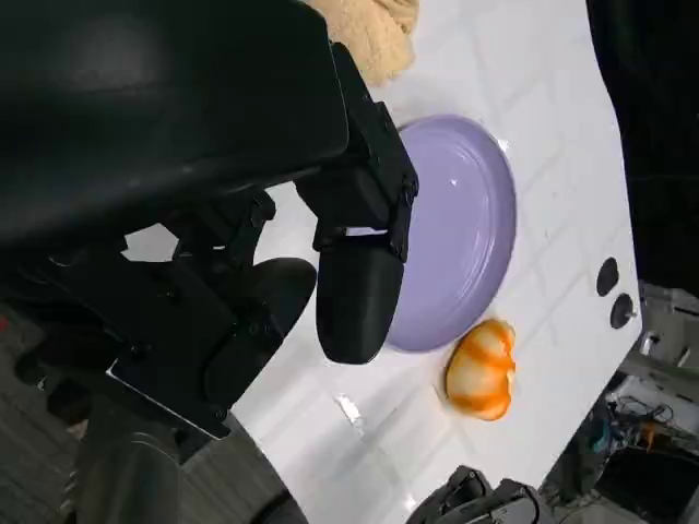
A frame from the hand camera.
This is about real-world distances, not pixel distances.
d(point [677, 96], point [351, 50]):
651 mm
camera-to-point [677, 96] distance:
650 mm
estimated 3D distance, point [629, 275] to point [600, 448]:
716 mm
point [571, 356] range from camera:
557 mm
